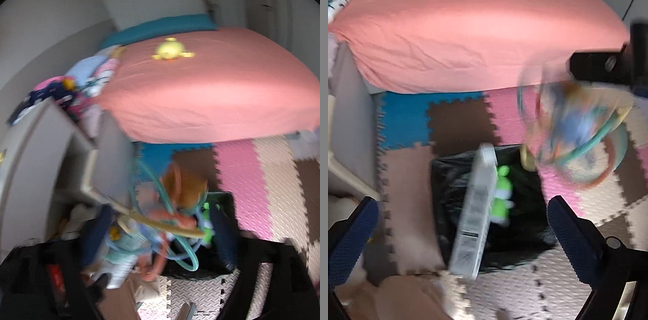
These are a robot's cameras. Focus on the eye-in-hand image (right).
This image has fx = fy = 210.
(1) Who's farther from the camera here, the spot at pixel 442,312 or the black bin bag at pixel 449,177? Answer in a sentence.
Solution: My answer is the black bin bag at pixel 449,177.
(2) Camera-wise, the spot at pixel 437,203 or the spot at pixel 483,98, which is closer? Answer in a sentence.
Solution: The nearer one is the spot at pixel 437,203.
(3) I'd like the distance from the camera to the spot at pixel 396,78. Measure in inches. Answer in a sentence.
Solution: I'd estimate 29.4 in.
